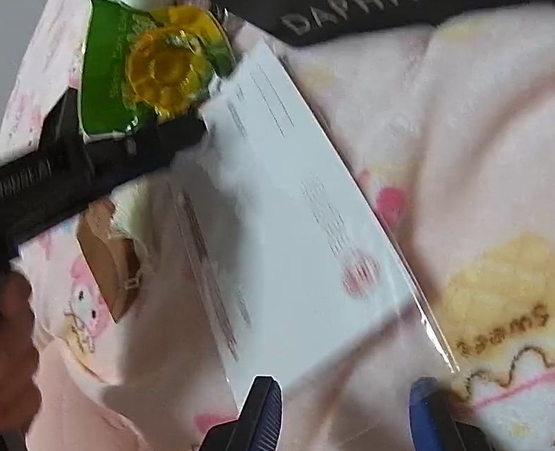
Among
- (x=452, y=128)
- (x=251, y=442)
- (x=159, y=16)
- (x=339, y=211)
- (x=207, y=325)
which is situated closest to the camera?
(x=251, y=442)

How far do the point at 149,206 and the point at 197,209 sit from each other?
0.052 m

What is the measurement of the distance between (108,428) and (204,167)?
0.659 ft

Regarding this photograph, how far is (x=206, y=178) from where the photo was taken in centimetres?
20.6

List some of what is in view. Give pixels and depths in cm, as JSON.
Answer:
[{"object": "envelope", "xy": [294, 218], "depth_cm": 15.9}, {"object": "packet", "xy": [147, 70], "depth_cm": 23.9}]

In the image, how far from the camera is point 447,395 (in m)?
0.100

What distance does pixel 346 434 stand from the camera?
124mm

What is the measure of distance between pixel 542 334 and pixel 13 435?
0.191 meters

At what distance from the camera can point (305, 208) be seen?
156 mm

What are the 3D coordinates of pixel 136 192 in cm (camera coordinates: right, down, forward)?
(-8.7, -2.1, 25.6)

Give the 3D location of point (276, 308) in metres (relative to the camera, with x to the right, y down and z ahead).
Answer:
(-0.001, 0.030, 0.159)

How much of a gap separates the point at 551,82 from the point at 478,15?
0.131ft

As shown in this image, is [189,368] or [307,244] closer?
[307,244]

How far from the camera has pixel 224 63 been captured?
22.0cm

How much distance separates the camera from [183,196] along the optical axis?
0.716ft

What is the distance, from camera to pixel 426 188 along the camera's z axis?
0.392 ft

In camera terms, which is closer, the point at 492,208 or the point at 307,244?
the point at 492,208

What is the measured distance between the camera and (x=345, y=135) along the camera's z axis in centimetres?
14.9
